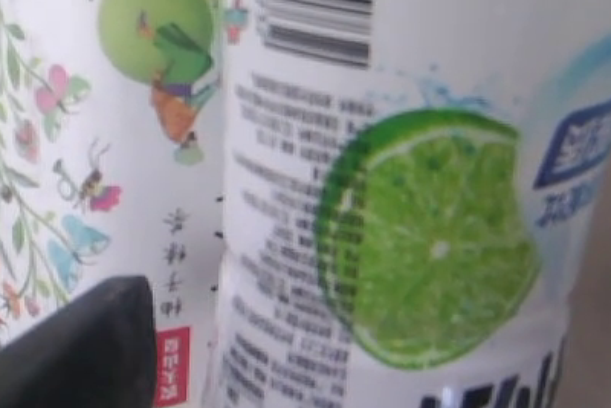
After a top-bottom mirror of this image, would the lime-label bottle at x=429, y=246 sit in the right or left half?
right
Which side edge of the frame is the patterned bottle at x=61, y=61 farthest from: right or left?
right
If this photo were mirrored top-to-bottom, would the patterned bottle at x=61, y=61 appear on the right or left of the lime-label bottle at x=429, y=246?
left
